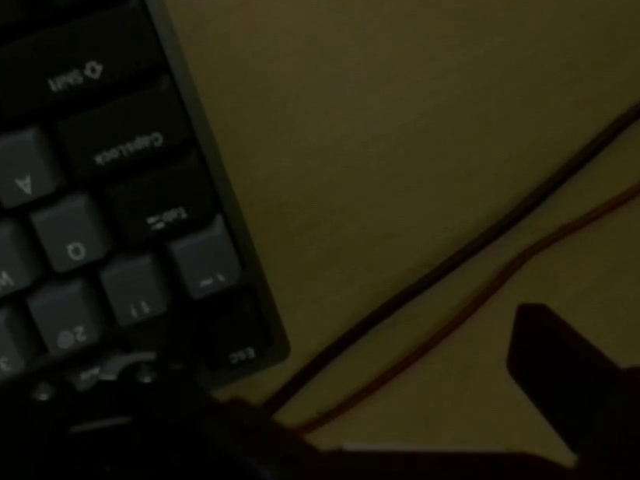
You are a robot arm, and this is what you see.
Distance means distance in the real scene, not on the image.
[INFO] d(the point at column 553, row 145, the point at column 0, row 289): 7 in
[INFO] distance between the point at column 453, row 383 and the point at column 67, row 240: 6 in
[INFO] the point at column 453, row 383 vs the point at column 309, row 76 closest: the point at column 309, row 76
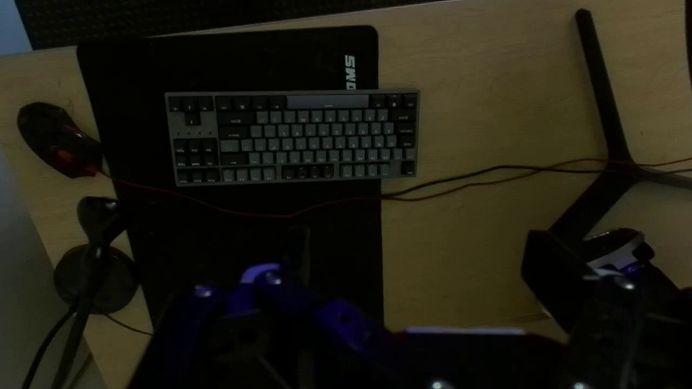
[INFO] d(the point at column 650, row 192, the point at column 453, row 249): 14 in
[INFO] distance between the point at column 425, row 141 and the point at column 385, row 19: 7 in
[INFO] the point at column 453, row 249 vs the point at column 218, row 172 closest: the point at column 218, row 172
